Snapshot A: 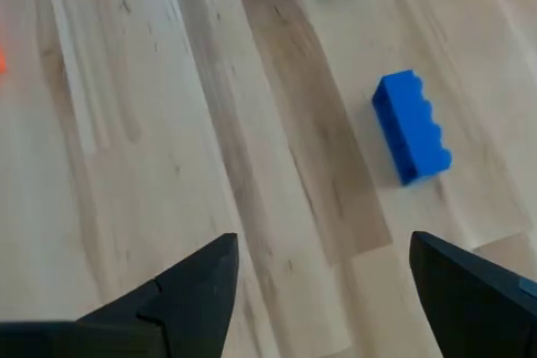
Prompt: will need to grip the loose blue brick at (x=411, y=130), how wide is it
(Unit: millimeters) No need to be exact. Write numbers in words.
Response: thirty-two millimetres

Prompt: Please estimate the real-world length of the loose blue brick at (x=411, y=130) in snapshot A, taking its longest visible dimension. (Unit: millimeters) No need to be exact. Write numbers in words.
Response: sixty-four millimetres

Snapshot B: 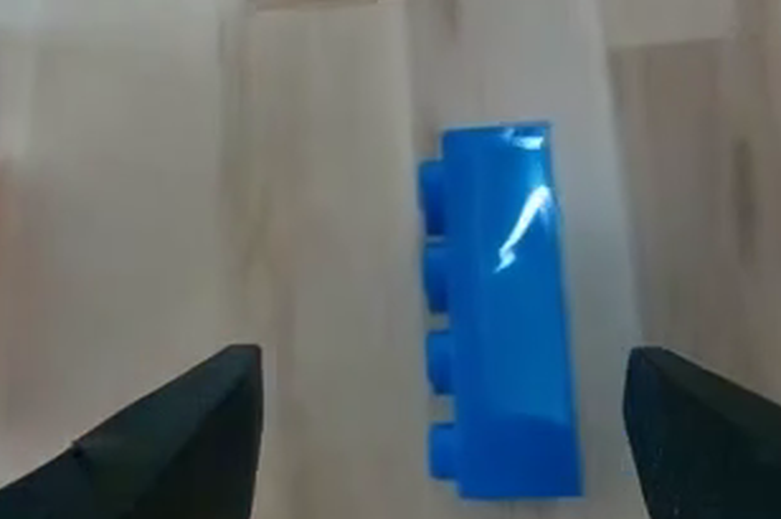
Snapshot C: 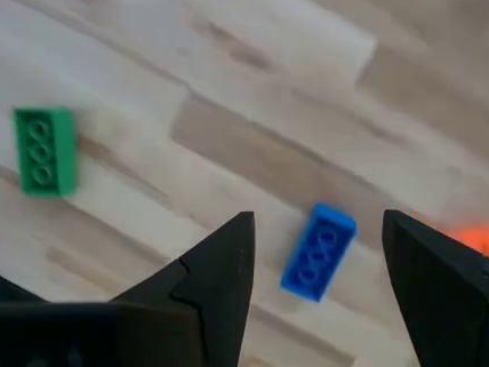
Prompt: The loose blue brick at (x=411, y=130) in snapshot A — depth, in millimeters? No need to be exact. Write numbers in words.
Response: two hundred six millimetres

